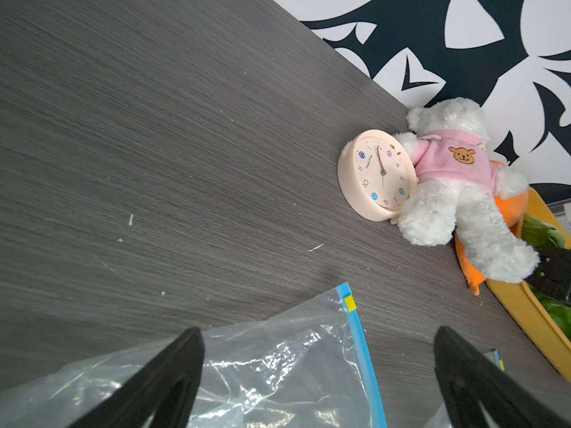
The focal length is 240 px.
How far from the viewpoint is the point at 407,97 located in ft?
1.51

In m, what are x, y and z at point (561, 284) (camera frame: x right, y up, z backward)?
(0.348, -0.084, -0.262)

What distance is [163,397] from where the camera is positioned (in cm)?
8.1

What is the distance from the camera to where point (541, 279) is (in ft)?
0.95

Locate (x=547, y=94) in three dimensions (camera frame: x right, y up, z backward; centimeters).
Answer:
(48.1, 20.5, -37.4)

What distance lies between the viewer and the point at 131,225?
230mm

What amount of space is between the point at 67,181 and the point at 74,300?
0.295 feet

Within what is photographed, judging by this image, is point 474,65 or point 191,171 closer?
point 191,171

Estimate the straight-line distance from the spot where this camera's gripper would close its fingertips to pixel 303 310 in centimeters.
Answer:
17.6

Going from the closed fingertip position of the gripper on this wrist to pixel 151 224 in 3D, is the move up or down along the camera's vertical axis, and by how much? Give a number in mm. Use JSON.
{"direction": "up", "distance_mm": 39}

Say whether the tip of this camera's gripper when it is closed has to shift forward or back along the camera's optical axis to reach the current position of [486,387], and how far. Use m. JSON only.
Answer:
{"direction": "back", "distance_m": 0.034}

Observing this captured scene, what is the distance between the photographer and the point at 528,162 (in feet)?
1.66

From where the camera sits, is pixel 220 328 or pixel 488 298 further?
pixel 488 298

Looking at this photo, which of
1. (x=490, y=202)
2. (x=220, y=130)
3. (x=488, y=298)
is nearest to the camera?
(x=220, y=130)

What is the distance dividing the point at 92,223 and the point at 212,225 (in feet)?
0.30

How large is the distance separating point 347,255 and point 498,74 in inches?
16.34

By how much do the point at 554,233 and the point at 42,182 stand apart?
2.147 ft

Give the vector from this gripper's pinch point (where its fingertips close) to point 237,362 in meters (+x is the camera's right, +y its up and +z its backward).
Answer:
(-0.055, -0.080, -0.135)

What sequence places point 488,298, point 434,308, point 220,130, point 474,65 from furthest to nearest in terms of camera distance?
1. point 488,298
2. point 474,65
3. point 434,308
4. point 220,130

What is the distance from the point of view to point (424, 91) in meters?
0.44

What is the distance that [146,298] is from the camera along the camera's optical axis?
0.722 ft

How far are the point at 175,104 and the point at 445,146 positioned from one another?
15.05 inches

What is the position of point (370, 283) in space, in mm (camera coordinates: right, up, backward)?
(116, -86, -311)

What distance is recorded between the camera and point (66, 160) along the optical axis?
0.23 m

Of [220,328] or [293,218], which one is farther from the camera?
[293,218]

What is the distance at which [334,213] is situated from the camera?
31.6 cm

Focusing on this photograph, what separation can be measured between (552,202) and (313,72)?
0.77 meters
